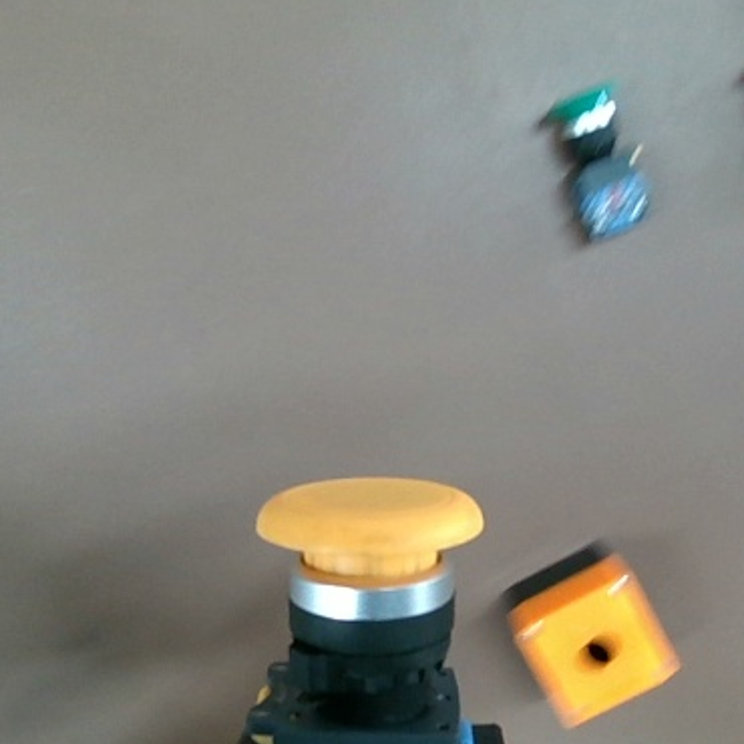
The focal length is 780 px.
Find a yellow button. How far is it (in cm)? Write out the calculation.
Pixel: (352, 527)
Endpoints: (258, 528), (481, 528)
Apparent size = 481 − 258 = 223 px
Real size ≈ 4.1 cm
Depth = focal length × real size ÷ apparent size = 780 × 4.1 ÷ 223 = 14.3 cm
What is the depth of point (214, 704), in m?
0.552
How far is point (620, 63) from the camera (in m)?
0.447
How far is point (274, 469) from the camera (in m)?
0.506
